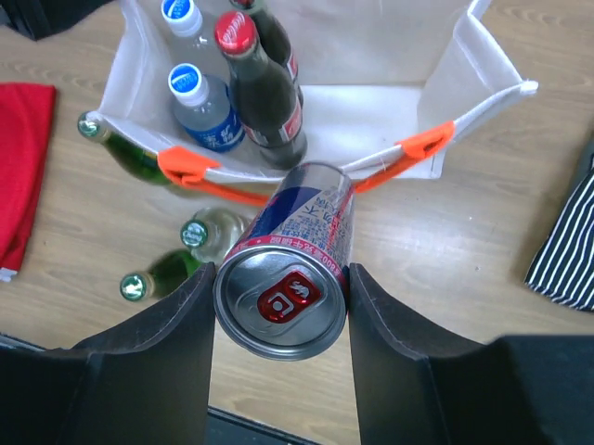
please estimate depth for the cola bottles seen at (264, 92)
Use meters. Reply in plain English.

I'd estimate 0.294 m.

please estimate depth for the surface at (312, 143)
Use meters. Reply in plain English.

I'd estimate 0.505 m.

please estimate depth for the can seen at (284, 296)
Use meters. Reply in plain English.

I'd estimate 0.133 m.

